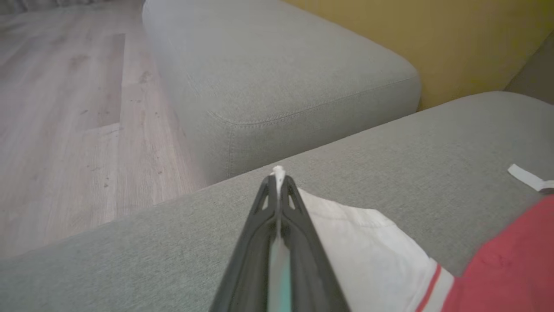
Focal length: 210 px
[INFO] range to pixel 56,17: 184.0 cm
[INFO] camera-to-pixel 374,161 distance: 24.3 cm
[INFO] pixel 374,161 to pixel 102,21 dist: 251.5 cm
